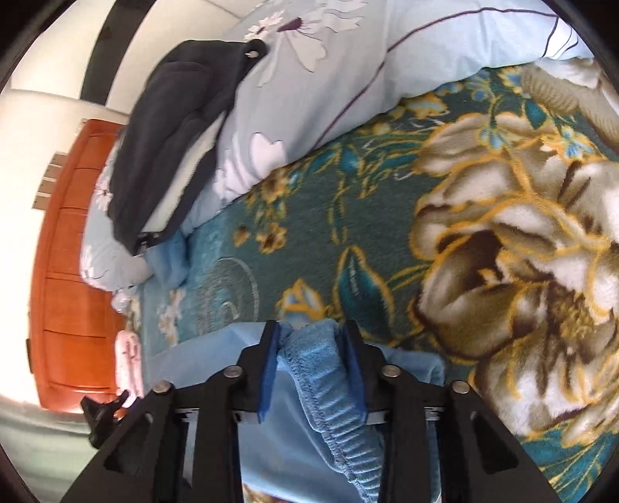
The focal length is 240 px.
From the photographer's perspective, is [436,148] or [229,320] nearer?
[436,148]

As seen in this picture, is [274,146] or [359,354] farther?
[274,146]

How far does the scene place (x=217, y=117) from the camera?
238mm

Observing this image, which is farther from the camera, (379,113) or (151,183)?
(151,183)

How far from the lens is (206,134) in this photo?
0.776ft

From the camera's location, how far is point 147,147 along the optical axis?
0.696 ft

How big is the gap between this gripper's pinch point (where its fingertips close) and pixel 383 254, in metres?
0.06

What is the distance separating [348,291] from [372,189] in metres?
0.07

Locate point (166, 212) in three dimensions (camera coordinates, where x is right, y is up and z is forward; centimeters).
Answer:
(-18.6, 7.1, 26.6)

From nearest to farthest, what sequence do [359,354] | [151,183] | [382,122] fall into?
[359,354] < [382,122] < [151,183]

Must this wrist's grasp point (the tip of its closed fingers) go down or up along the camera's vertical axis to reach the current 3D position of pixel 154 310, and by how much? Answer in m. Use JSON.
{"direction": "down", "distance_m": 0.075}

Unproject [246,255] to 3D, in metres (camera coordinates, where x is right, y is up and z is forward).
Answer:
(-0.063, 0.010, 0.235)

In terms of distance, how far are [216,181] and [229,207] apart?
3.8 centimetres

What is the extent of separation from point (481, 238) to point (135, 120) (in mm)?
382

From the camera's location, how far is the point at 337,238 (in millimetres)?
163

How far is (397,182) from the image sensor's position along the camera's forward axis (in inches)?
5.38

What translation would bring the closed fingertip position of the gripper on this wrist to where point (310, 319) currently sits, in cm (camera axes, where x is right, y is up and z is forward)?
(0.0, -0.2, 4.0)

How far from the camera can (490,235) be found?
95mm

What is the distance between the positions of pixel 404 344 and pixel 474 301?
4.5 centimetres

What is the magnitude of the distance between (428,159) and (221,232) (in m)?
0.24

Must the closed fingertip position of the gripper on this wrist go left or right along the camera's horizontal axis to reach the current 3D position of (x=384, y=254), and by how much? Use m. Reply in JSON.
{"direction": "right", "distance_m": 0.044}

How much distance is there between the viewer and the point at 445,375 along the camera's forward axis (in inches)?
3.90

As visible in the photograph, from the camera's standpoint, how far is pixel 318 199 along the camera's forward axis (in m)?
0.18

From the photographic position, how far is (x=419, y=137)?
129 mm

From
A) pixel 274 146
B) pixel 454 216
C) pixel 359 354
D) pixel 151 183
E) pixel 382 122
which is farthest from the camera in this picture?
pixel 151 183

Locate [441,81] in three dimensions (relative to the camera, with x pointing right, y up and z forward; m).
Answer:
(0.090, 0.125, 0.106)

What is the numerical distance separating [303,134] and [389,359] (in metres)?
0.17
